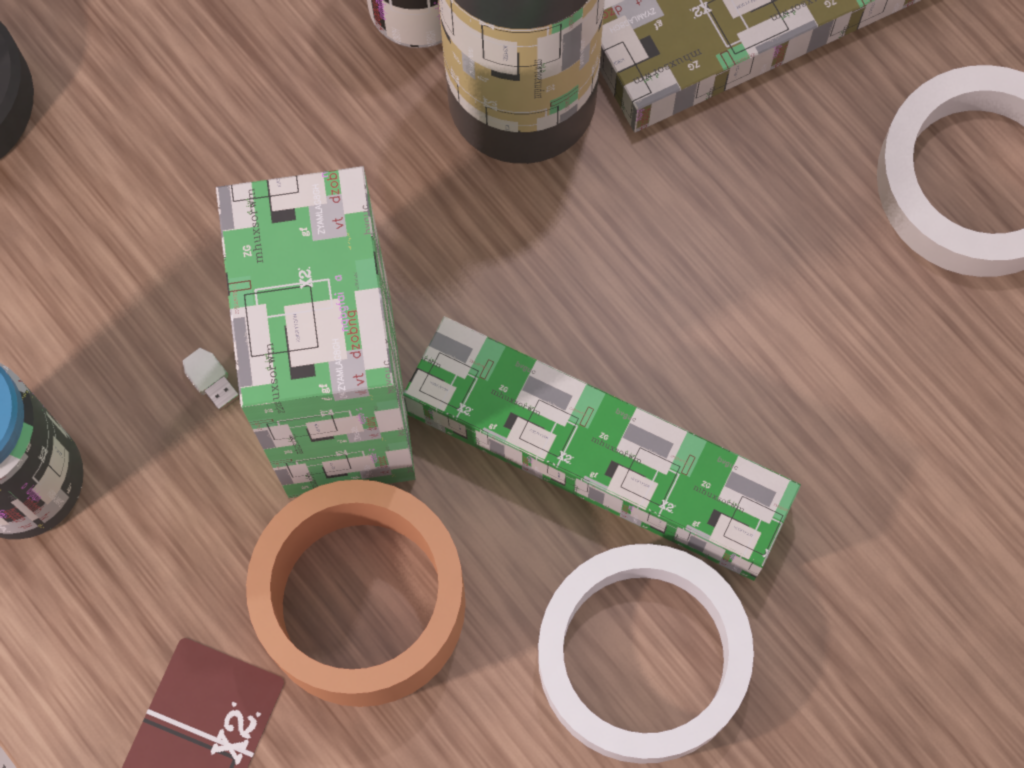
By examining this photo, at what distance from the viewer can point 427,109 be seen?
1004 millimetres

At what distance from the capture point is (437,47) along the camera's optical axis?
1013 mm

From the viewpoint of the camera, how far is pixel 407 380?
3.161 feet

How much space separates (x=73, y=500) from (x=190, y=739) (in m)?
0.127

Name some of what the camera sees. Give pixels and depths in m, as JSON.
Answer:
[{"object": "plug", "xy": [209, 378], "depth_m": 0.957}]

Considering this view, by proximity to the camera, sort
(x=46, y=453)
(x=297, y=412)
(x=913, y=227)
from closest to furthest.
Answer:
1. (x=297, y=412)
2. (x=46, y=453)
3. (x=913, y=227)

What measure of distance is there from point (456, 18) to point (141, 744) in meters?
0.363

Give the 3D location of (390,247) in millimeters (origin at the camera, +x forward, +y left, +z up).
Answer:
(983, 61, 68)

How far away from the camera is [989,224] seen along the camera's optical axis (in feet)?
3.227

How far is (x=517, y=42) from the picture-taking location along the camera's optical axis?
0.863 metres

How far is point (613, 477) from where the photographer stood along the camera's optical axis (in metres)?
0.909

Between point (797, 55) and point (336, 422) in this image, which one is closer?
point (336, 422)

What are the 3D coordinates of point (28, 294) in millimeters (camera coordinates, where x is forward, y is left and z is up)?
(977, 240, 44)

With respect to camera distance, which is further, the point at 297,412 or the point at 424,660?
the point at 424,660

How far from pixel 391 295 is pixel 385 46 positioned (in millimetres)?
135

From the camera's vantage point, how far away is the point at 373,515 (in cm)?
92.1

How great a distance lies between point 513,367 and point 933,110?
24.9 cm

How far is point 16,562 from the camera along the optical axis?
0.940 metres
